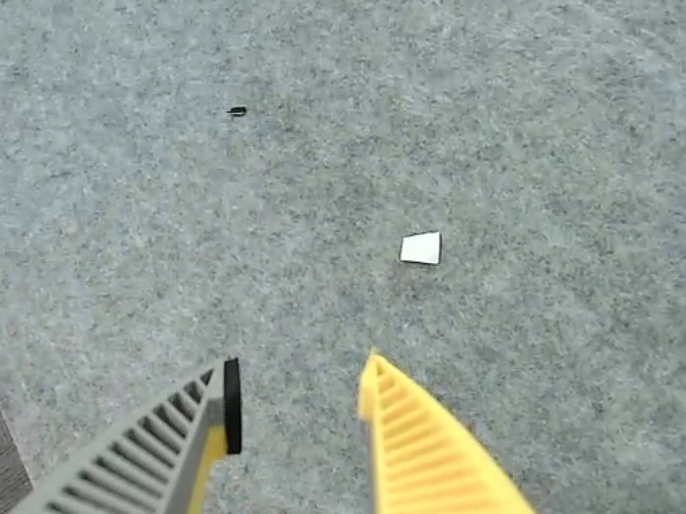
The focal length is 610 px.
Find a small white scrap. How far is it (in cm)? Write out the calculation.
Position in the image: (420, 248)
Opposite edges: (400, 248), (441, 248)
Apparent span = 441 − 400 = 41 px
Actual span ≈ 1.5 cm
Depth = focal length × actual span ÷ apparent span = 610 × 1.5 ÷ 41 = 22.3 cm
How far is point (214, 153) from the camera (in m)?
0.269
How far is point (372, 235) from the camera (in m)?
0.238
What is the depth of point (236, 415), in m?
0.120
